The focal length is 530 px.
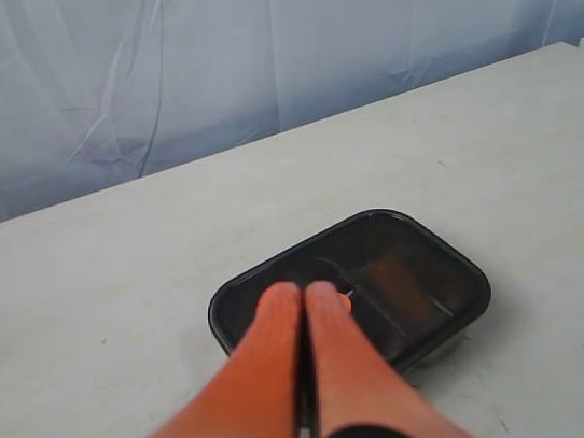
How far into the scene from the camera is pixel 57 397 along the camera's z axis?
0.466m

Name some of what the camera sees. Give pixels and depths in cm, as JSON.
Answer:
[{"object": "lid", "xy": [444, 267], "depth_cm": 47.2}]

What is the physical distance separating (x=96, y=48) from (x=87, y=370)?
36.4 centimetres

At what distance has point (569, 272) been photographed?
547mm

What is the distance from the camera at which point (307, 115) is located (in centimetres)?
82.9

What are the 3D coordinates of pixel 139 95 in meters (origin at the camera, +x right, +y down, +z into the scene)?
(-0.197, -0.160, 0.680)

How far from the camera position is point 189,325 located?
0.516m

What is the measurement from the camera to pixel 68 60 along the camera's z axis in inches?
24.19

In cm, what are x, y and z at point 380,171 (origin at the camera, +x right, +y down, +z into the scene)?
(11.6, -6.2, 68.5)

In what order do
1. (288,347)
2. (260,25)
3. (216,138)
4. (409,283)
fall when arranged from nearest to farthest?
1. (288,347)
2. (409,283)
3. (260,25)
4. (216,138)

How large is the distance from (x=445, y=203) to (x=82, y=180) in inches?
18.68

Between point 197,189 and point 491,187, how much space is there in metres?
0.366

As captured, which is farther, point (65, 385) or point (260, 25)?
point (260, 25)

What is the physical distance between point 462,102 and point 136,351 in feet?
1.951

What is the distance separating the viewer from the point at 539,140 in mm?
728

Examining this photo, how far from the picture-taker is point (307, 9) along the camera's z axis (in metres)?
0.712

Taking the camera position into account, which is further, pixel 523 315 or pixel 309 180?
pixel 309 180

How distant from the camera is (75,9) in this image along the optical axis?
58.2cm
